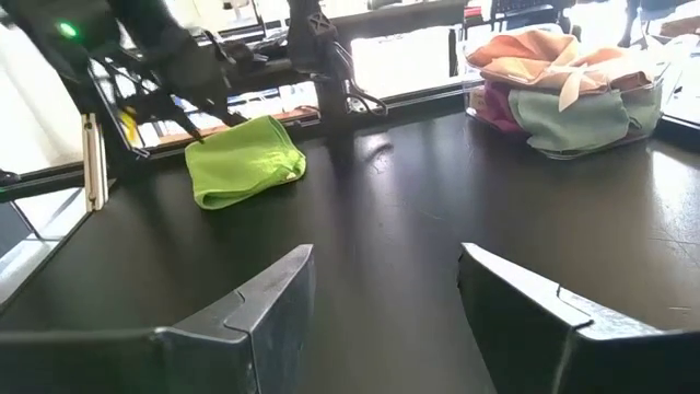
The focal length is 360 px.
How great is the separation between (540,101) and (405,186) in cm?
18.7

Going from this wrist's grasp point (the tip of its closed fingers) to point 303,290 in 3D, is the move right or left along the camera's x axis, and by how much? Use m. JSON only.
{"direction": "left", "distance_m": 0.024}

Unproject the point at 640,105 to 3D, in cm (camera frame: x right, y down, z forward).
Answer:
(30.9, -10.2, 38.5)

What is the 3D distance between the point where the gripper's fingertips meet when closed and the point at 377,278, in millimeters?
189

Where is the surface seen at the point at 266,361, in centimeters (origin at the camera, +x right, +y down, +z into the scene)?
(-1.7, 3.0, 6.6)

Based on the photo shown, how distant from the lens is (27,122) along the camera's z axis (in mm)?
2531

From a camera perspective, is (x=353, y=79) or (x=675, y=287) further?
(x=353, y=79)

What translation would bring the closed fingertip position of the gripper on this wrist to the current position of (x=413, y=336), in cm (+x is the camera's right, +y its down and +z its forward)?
(2.8, 7.4, 13.1)

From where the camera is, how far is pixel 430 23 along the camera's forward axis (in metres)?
0.933

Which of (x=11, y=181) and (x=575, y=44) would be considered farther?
(x=11, y=181)

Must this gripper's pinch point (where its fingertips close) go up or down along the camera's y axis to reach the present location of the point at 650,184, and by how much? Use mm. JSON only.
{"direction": "up", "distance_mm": 33}

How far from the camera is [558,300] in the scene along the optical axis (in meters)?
0.069

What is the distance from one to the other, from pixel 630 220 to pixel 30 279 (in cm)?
58.0

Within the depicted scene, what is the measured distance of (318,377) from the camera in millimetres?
225

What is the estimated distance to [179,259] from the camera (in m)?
0.354

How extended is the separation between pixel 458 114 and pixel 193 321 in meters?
0.587

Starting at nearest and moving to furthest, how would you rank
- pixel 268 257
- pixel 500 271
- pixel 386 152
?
pixel 500 271
pixel 268 257
pixel 386 152

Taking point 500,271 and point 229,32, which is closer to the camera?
point 500,271

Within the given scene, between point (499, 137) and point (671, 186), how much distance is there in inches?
7.80

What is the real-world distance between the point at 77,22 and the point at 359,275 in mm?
357

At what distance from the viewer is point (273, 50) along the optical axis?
36.34 inches

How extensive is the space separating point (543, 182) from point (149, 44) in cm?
45.2

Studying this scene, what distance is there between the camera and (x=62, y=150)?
2.747 meters

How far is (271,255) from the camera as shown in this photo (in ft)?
1.112

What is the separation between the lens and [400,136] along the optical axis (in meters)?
0.543

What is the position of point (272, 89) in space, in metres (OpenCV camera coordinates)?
(-0.214, -0.282, 0.909)

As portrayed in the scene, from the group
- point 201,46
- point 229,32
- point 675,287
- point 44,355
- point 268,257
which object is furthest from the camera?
point 229,32
